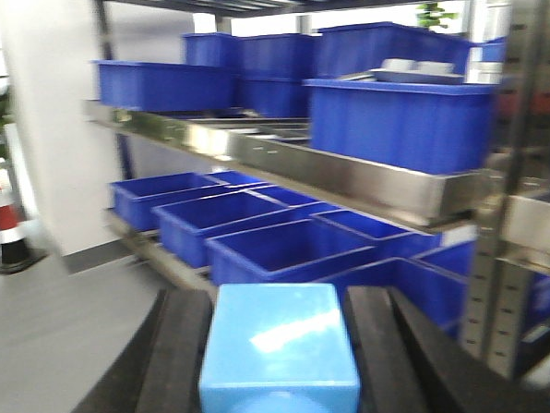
Need to know how much deeper point 23,263 is than point 233,391. I need it in m. A rough figure will do. Digits only.
Answer:
2.5
How far away does the light blue block at 280,357 sit from the point where this was shot in m? A rough figure will do. Digits only.
Answer:
0.1
How far into the scene is point 146,363, counting from the camera in m? A rough figure will do. Digits only.
Answer:
0.1
Report the depth value at point 352,249. I need it in m. A rough figure will do. Digits only.
Answer:
1.5
How much distance lies between the light blue block at 280,357 and point 108,208, point to point in m? A rough figure will do. Digits only.
Answer:
2.3
Which object has the greater depth, point 347,169 or point 108,208?
Answer:
point 108,208
What distance separates point 86,316 from the camera in m? A rough figure will do. Digits only.
Answer:
2.1
Measure how far point 352,249 and point 347,169 are from each other. I need it in m. A rough figure will do. Digits only.
Answer:
0.7
